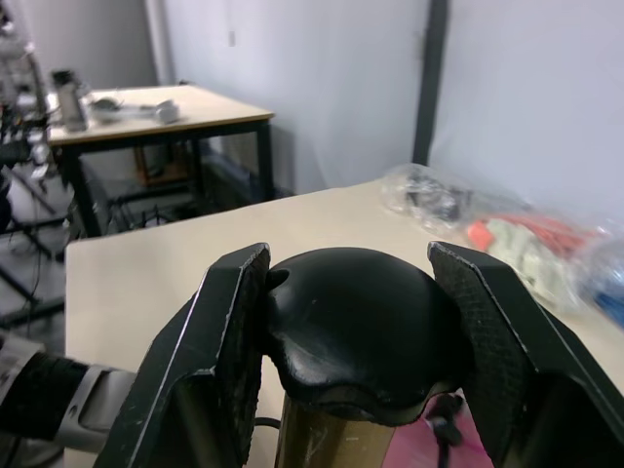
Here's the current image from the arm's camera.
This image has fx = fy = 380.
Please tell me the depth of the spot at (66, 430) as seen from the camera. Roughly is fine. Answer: Looks like 25cm.
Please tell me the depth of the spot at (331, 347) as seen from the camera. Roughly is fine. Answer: Looks like 7cm.
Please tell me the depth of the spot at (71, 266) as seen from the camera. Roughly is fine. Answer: Looks like 62cm.
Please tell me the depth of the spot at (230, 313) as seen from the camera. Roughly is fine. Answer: Looks like 7cm.
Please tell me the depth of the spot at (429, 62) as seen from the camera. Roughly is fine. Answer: Looks like 95cm.
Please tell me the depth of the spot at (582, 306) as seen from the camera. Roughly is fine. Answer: Looks like 49cm.
